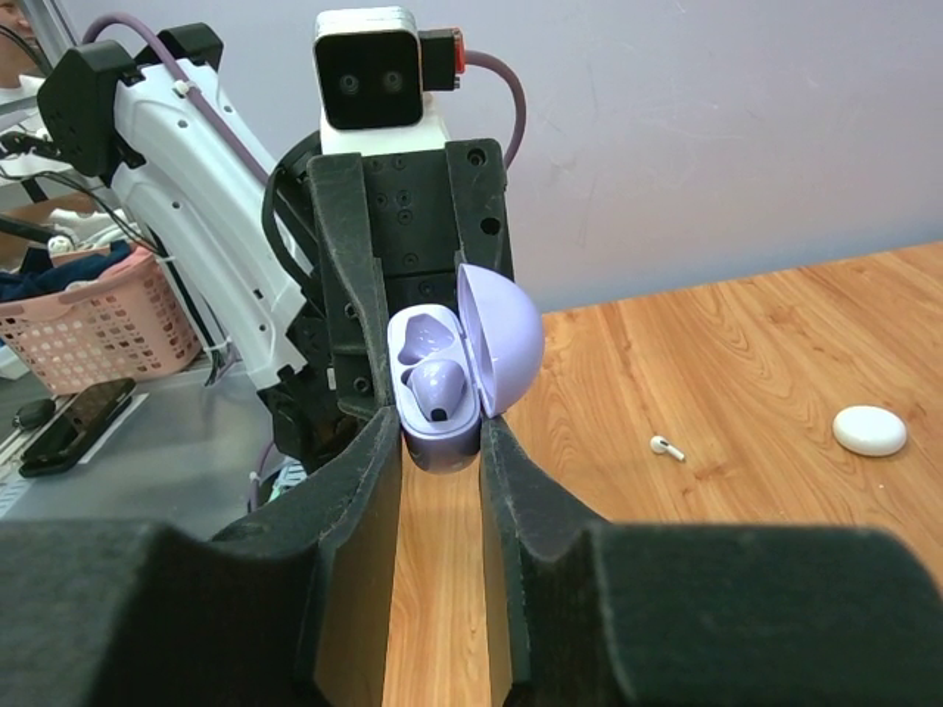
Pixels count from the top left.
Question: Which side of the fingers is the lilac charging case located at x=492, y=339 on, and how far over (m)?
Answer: Around 0.013 meters right.

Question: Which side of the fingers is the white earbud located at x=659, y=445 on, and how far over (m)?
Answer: Around 0.176 meters right.

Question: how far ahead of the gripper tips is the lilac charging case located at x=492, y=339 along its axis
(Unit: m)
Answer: Around 0.008 meters to go.

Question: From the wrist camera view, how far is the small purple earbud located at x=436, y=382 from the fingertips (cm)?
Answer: That's about 1.6 centimeters.

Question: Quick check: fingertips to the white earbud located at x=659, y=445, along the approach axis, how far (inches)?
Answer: Close to 7.1 inches.

